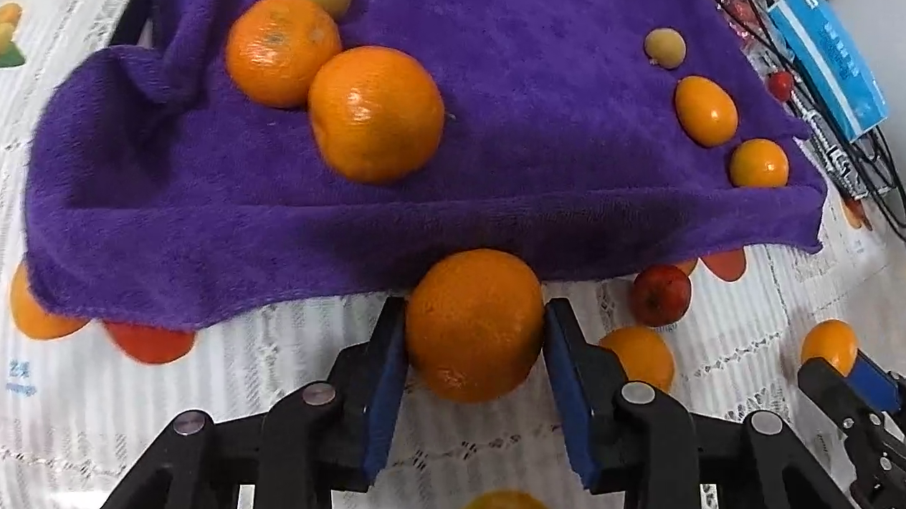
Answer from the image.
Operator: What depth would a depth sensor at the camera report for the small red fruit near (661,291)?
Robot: 149 mm.
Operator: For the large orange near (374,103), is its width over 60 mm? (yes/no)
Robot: No.
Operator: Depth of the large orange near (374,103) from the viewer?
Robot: 119 mm.
